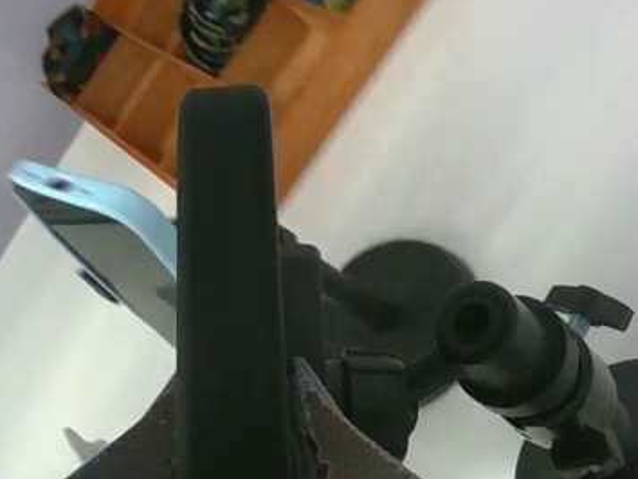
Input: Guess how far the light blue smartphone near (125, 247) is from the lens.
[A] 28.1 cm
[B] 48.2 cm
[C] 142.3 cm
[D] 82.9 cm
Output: [A]
